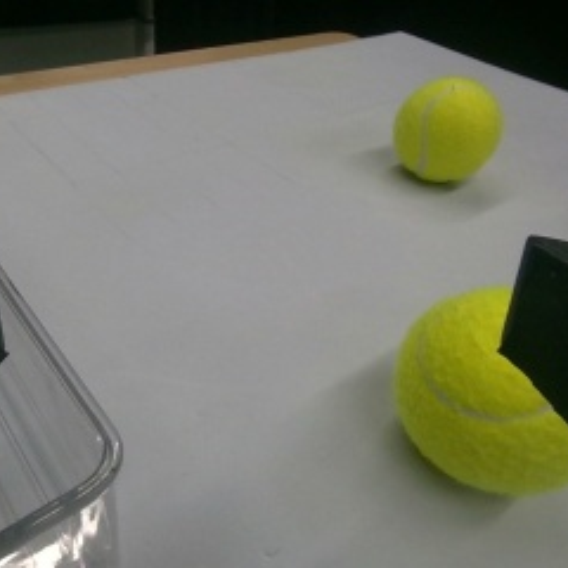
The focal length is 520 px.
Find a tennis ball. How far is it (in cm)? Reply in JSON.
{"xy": [486, 429], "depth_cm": 14.4}
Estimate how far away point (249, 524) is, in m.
0.161
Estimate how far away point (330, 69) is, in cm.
53.0
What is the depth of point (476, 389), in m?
0.145
